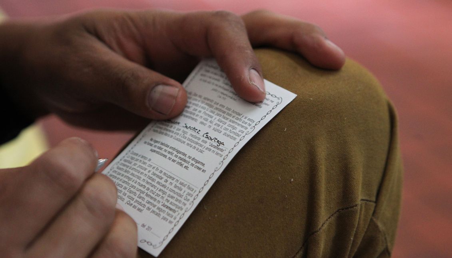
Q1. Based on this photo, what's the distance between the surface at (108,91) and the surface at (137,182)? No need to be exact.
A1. roughly 0.10 metres

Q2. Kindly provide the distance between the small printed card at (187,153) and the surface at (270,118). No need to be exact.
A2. roughly 0.05 metres

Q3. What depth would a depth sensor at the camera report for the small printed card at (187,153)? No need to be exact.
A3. roughly 0.34 metres

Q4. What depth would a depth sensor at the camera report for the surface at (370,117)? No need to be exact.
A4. roughly 0.37 metres

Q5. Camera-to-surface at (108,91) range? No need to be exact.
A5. roughly 0.41 metres

